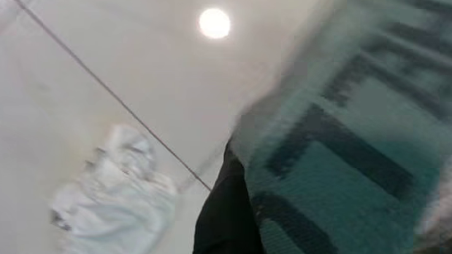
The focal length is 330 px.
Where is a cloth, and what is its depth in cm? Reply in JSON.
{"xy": [115, 213], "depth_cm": 68.6}
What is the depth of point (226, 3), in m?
0.730
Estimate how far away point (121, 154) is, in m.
0.700
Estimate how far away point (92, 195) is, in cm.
67.5
